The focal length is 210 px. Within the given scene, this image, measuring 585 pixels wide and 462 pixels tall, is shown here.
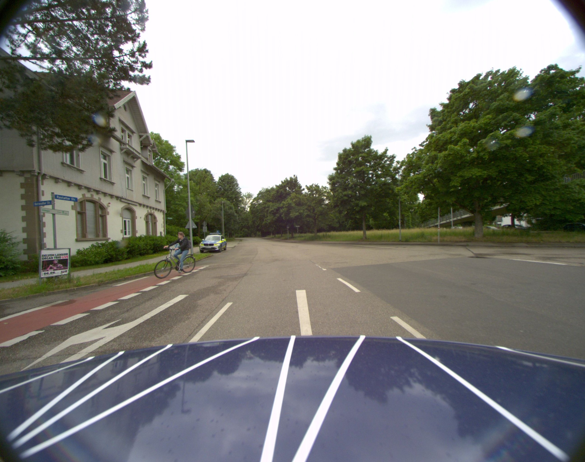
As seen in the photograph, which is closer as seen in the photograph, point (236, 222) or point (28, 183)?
point (28, 183)

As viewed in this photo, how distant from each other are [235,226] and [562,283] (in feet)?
208

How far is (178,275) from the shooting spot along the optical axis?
7.94 m

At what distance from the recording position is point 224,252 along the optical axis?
67.2 feet

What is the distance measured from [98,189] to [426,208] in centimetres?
2888

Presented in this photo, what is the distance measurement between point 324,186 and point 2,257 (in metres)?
34.0

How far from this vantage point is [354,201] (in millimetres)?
22875

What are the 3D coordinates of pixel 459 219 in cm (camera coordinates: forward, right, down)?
(3540, 2862, -234)

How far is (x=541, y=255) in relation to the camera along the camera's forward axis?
33.0 feet

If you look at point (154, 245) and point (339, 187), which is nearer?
point (154, 245)

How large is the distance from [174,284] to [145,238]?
12.6 m

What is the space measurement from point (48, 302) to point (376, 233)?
3117 centimetres

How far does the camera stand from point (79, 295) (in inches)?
256

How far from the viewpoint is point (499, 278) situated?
6.09 meters

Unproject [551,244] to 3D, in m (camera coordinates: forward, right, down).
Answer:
(14.60, 18.30, 0.79)

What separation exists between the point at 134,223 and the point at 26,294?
14.4 meters

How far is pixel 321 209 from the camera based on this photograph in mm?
31251

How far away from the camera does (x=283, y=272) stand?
850cm

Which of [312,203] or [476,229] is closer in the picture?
[476,229]

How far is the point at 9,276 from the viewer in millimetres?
8092

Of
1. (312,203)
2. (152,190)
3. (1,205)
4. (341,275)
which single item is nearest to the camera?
(341,275)

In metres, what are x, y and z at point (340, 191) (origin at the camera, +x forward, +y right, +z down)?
(22.88, 5.23, -4.60)

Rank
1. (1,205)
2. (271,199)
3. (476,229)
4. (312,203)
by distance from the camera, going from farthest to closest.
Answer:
(271,199)
(312,203)
(476,229)
(1,205)
